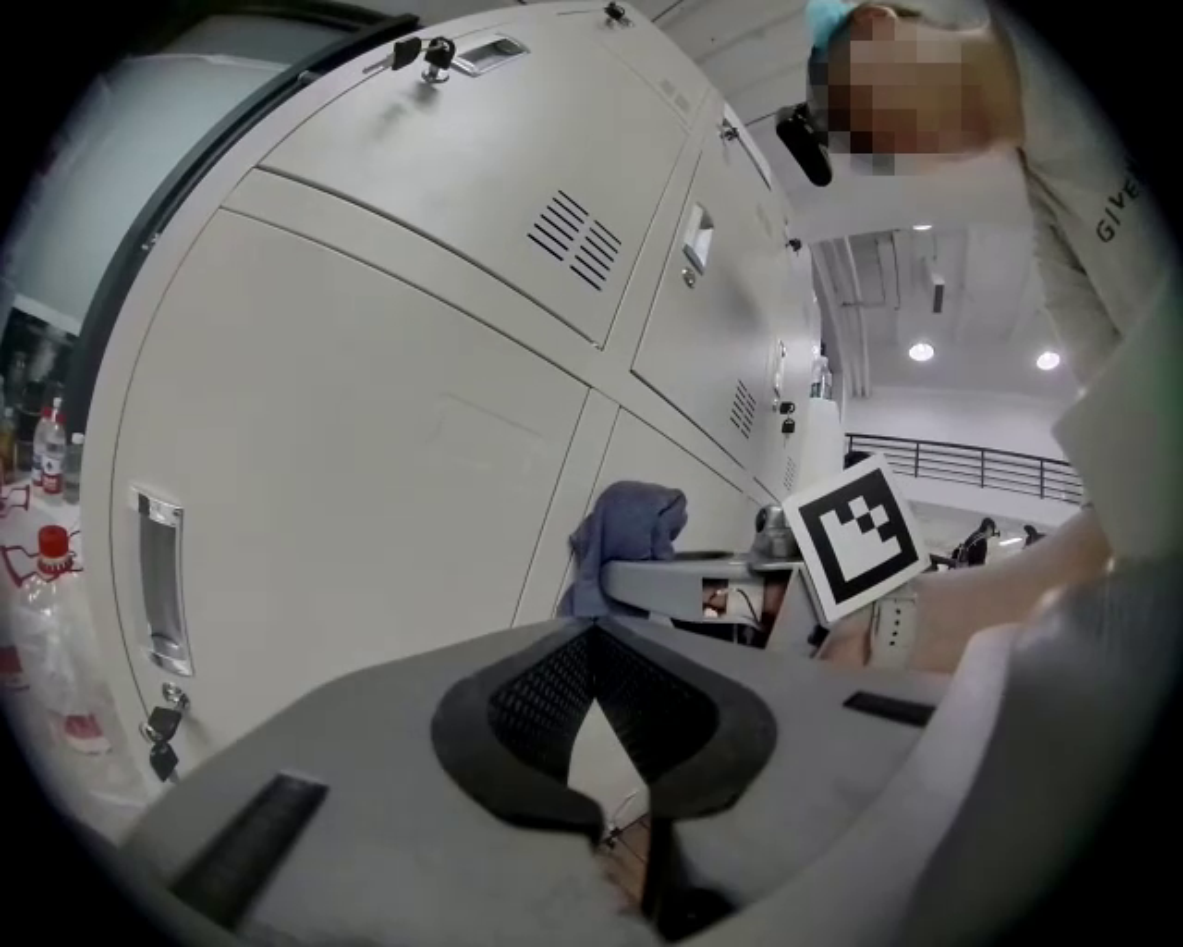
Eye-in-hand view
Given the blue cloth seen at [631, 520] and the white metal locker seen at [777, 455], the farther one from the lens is the white metal locker.
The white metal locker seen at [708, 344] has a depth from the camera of 28.1 centimeters.
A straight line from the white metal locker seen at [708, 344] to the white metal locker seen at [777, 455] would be 29.8 centimeters long.
